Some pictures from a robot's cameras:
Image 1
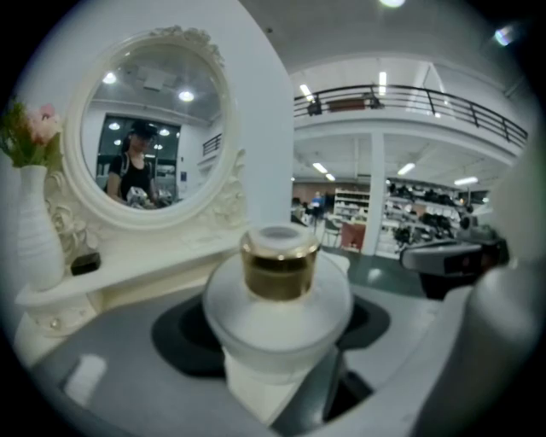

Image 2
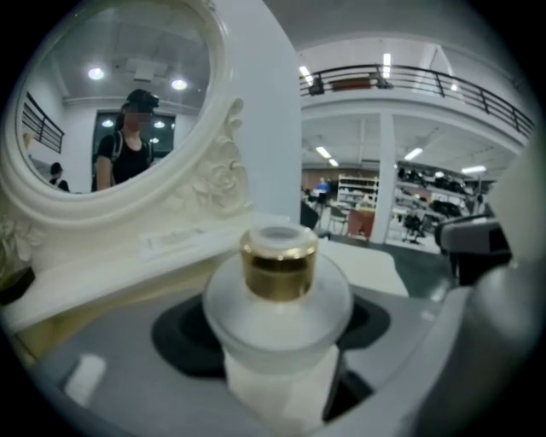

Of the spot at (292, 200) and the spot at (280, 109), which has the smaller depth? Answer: the spot at (280, 109)
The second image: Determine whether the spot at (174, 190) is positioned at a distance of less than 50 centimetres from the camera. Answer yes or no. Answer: yes
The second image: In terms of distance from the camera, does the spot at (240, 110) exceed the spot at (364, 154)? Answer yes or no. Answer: no
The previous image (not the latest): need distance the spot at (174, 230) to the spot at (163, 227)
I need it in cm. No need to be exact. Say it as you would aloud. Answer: three centimetres
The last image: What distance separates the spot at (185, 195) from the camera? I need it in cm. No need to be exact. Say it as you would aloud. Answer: twenty-two centimetres
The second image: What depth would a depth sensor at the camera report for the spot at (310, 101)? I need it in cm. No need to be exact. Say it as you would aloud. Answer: two hundred seven centimetres
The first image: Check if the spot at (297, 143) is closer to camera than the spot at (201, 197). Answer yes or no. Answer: no
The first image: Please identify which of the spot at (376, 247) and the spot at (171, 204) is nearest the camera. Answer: the spot at (171, 204)
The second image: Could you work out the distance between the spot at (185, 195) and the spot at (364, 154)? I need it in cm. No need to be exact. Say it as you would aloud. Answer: five hundred nineteen centimetres
